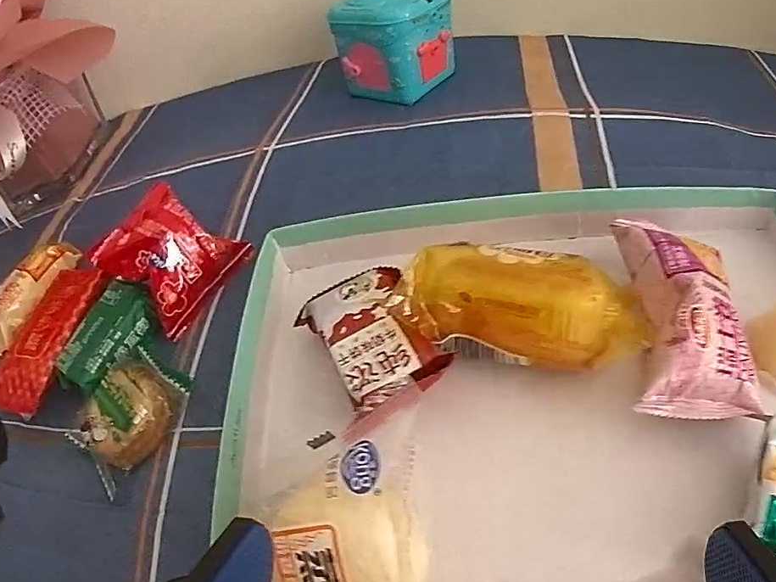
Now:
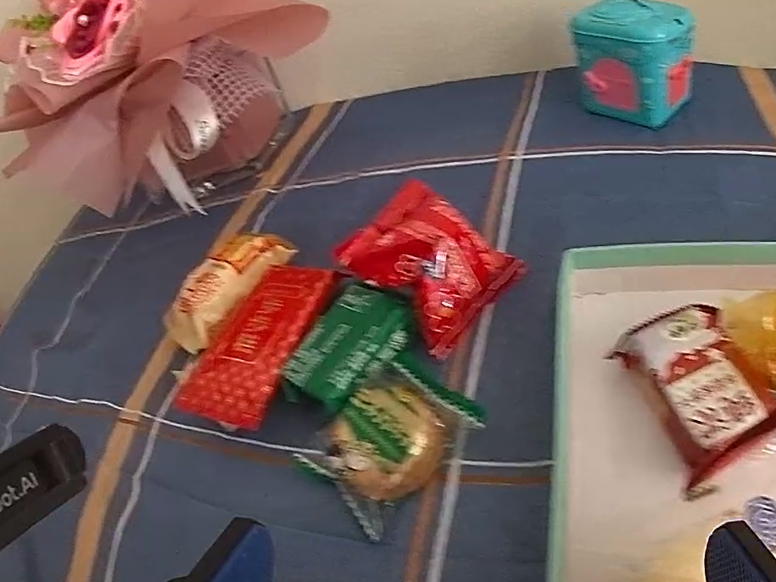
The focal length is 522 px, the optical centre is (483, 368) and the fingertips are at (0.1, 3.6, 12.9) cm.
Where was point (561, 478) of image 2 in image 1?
[231, 439]
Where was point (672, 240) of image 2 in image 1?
[371, 209]
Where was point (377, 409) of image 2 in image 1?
[116, 388]
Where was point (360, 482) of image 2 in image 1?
[101, 451]
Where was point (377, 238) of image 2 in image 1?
[120, 239]
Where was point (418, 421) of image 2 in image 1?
[141, 395]
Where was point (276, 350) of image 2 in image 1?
[53, 345]
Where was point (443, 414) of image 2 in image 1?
[167, 388]
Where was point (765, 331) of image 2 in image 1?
[416, 284]
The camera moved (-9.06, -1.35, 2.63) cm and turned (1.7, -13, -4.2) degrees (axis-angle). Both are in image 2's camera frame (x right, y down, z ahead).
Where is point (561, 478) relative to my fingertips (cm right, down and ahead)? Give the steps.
Same point in image 1: (231, 439)
Lens distortion: too large to triangulate
Depth by eye ≈ 19.2 cm
Right of the camera ≈ 2.9 cm
Down from the camera ≈ 4.2 cm
From the fingertips = (right, down, depth) − fingertips = (2.9, 4.2, 19.2) − (0.1, 3.6, 12.9) = (2.8, 0.6, 6.3) cm
Between the fingers? no
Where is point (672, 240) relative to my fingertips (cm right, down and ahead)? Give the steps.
Same point in image 1: (371, 209)
Lens distortion: too large to triangulate
Depth by eye ≈ 28.1 cm
Right of the camera ≈ 10.9 cm
Down from the camera ≈ -7.4 cm
From the fingertips = (right, down, depth) − fingertips = (10.9, -7.4, 28.1) − (0.1, 3.6, 12.9) = (10.8, -11.0, 15.2) cm
Between the fingers? no
